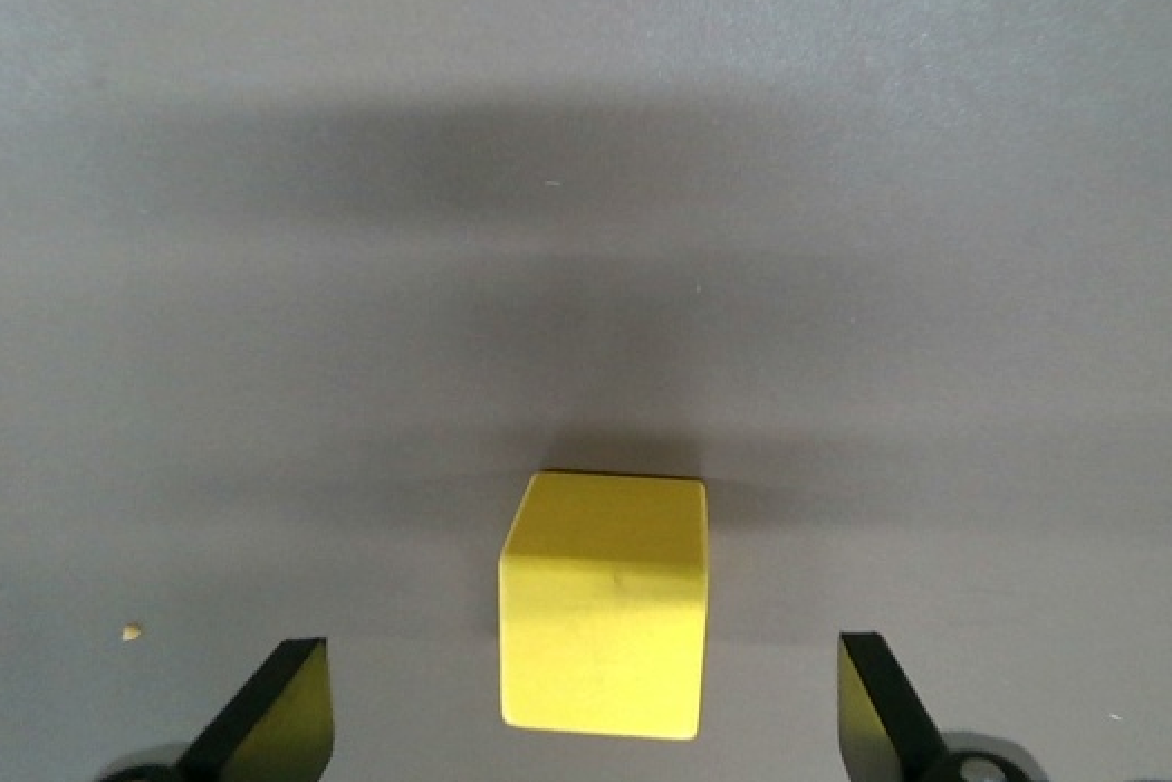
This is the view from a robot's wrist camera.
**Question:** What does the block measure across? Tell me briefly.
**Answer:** Approximately 49 millimeters.

